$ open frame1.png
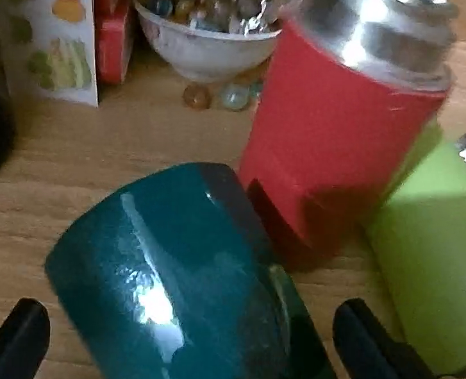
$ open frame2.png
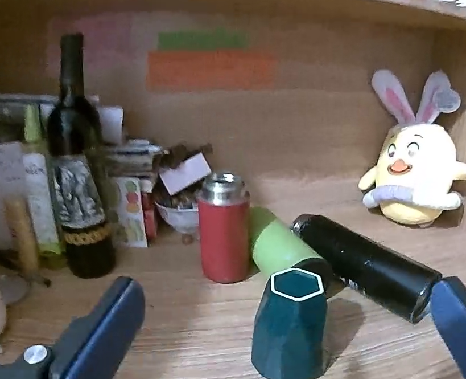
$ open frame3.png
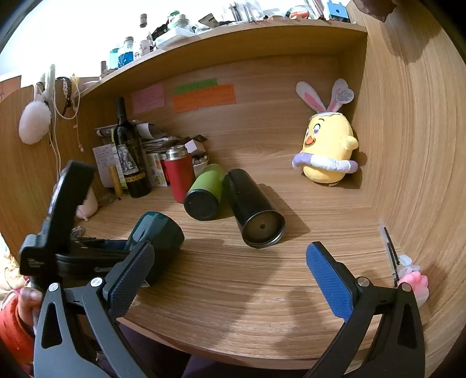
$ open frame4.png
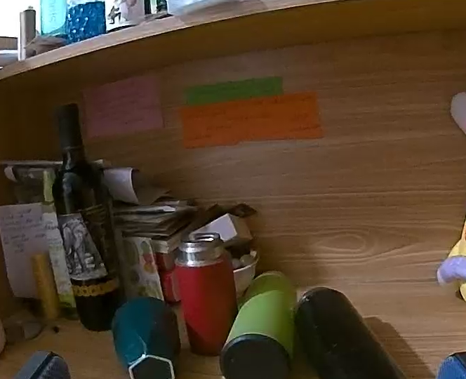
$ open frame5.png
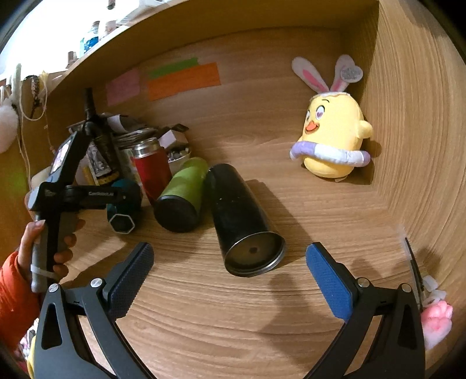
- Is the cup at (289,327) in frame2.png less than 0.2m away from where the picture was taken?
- no
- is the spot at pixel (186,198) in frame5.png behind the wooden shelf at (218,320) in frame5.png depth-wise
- yes
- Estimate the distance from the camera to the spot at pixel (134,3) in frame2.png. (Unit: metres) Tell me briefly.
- About 0.419m.
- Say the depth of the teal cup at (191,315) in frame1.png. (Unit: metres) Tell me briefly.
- Looks like 0.090m.
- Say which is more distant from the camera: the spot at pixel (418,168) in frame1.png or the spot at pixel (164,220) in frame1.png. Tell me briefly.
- the spot at pixel (418,168) in frame1.png
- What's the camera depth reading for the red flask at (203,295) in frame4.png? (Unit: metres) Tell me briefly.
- About 0.439m from the camera.
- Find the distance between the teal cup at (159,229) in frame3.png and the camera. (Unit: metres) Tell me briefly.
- 0.214m, roughly.
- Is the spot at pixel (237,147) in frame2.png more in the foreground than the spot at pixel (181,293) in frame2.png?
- no
